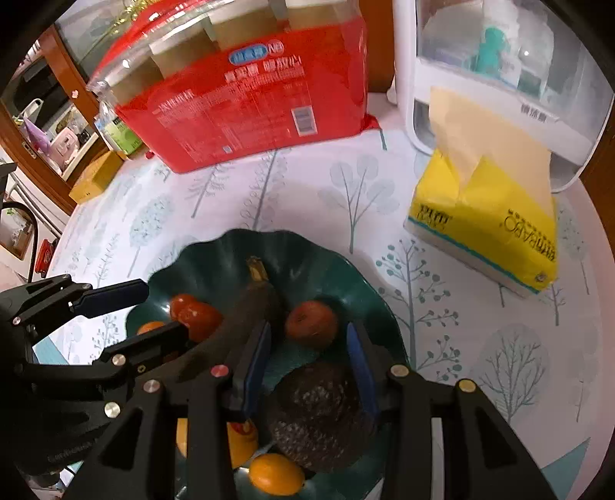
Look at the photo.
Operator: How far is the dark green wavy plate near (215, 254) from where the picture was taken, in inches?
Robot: Approx. 7.3 in
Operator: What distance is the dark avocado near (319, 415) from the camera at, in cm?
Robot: Approx. 9.1 cm
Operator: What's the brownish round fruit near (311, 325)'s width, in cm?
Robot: Approx. 3.3 cm
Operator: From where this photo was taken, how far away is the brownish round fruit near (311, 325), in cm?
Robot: Approx. 13.6 cm
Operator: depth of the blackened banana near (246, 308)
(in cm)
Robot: Approx. 14.7 cm
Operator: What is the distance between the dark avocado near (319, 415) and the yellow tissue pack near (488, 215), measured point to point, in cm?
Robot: Approx. 15.5 cm
